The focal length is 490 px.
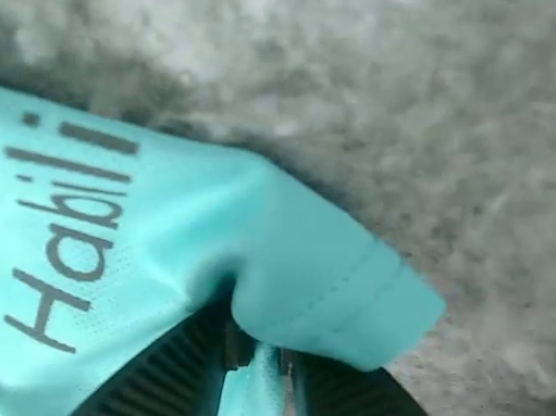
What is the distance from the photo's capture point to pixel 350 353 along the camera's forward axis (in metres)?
0.102

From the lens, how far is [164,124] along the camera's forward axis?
10.5 centimetres

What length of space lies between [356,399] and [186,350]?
0.122ft

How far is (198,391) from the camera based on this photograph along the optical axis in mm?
96

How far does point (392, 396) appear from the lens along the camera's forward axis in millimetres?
93

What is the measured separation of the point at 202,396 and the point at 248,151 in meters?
0.050

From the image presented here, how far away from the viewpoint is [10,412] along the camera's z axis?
0.156 meters

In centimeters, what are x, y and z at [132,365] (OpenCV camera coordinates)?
(-2.9, 3.1, 9.7)

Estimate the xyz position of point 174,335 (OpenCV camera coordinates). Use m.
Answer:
(-0.023, 0.028, 0.108)

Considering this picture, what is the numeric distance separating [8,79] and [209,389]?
7.8cm

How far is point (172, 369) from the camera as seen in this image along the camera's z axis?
9.9cm

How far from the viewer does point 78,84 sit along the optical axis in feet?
0.340

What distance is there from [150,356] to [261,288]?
0.027 m

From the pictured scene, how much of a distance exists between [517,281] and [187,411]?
0.081m

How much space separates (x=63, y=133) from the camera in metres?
0.105

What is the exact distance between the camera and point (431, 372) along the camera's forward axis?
0.470 ft

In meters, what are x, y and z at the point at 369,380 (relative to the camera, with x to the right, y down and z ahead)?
(0.018, 0.034, 0.097)
